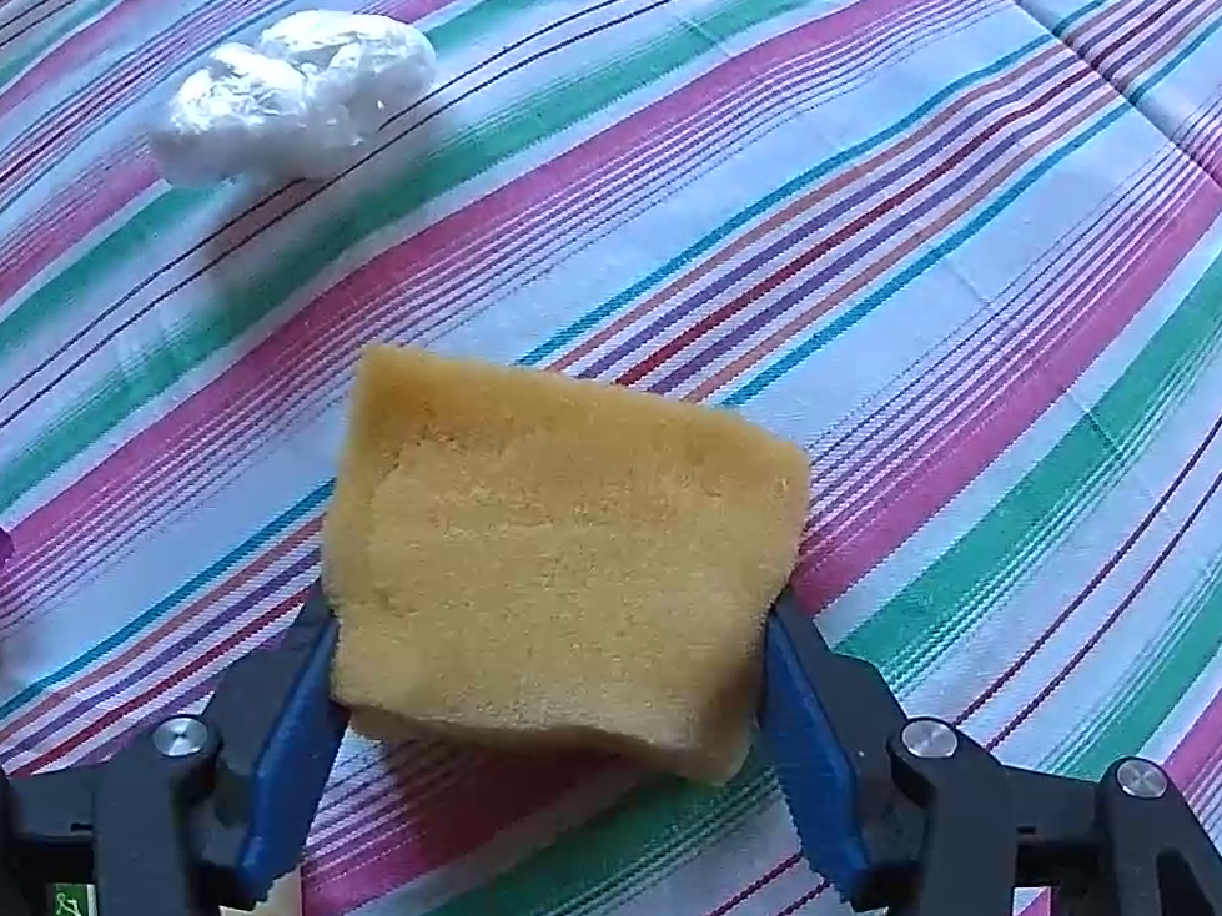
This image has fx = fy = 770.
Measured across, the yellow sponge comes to 66 mm.
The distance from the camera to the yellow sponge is 103 mm.
